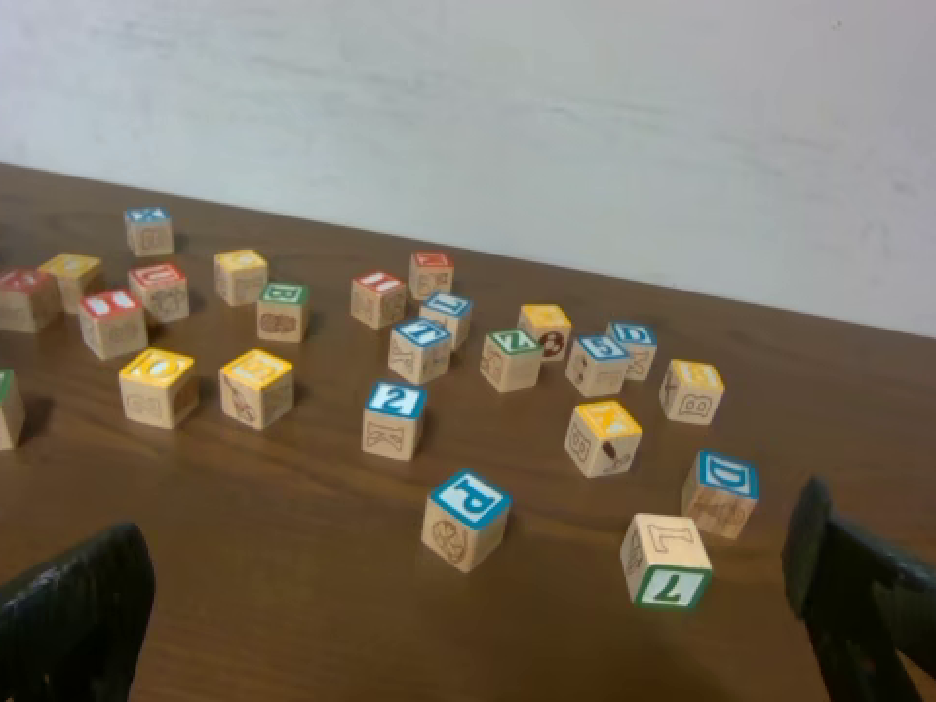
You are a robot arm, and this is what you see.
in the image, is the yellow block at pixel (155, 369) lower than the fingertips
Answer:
No.
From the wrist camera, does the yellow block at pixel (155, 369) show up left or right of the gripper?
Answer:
Left.
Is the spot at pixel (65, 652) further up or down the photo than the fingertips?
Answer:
Down.
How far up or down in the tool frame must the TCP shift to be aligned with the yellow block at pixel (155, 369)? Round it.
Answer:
Down: 0.08 meters.
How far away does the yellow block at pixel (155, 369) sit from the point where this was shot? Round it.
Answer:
0.35 meters.
